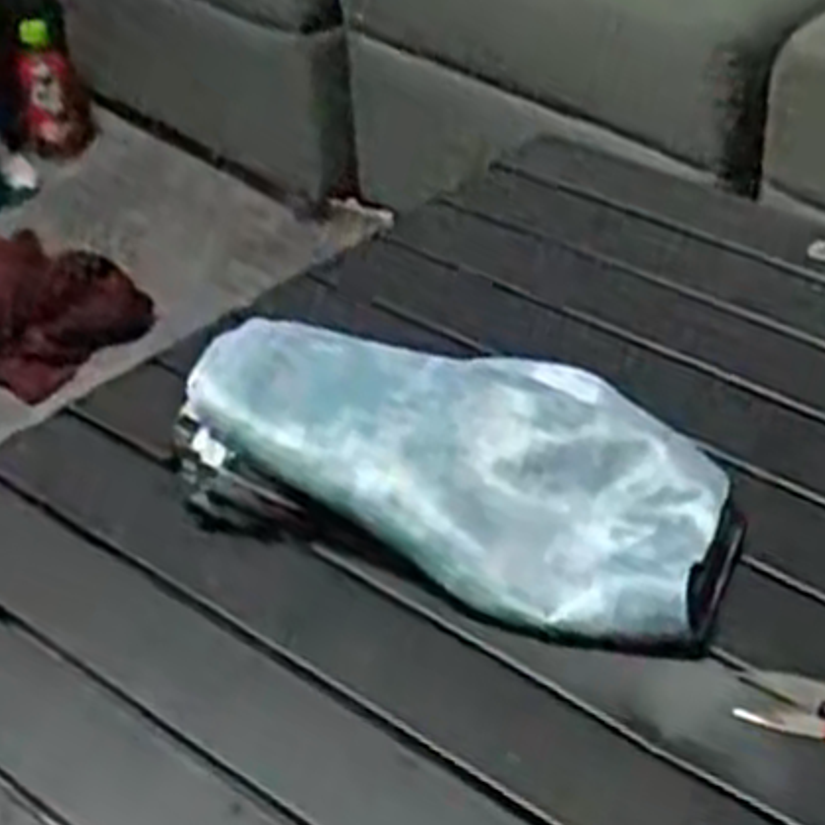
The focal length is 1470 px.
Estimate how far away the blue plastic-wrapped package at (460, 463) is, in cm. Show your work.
Edge pixels: (189, 369), (738, 561)
Real size ~ 27.3 cm
Apparent size = sqrt((738 - 189)**2 + (561 - 369)**2) = 582 px
Distance = focal length * real size / apparent size = 1470 * 27.3 / 582 = 69.0 cm
